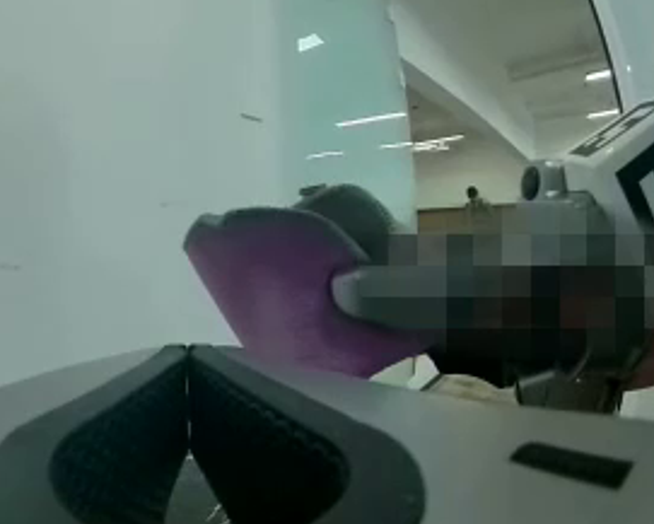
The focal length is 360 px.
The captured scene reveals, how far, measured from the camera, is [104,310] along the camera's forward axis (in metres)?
0.692

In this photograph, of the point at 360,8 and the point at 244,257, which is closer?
the point at 244,257

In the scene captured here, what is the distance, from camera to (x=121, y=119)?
2.213 feet

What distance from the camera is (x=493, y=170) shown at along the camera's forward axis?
17.504 ft

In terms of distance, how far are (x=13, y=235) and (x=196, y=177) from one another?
46.3 centimetres

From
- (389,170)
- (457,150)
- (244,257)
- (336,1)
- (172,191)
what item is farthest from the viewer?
(457,150)

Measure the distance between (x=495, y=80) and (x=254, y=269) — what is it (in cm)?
493.5

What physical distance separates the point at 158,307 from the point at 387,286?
0.742 metres

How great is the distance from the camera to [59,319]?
0.611 meters

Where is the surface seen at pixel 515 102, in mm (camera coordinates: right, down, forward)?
(2634, -1946, 4720)

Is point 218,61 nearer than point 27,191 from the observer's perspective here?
No

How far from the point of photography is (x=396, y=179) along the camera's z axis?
164.5cm

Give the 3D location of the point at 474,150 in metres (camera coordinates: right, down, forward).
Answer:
(2.208, -1.508, 5.387)

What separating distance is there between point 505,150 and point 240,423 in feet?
19.448

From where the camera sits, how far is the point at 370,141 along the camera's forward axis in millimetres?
1470

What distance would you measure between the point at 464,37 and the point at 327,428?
405.2 cm

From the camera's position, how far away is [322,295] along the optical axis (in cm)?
20.8

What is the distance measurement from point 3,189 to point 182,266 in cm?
45.1

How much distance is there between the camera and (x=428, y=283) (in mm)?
182

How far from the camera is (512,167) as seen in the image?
5275mm

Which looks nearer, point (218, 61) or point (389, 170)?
point (218, 61)

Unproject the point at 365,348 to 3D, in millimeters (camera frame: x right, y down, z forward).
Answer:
(21, 46, 206)

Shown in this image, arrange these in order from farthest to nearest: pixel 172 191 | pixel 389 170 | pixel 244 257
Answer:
pixel 389 170
pixel 172 191
pixel 244 257
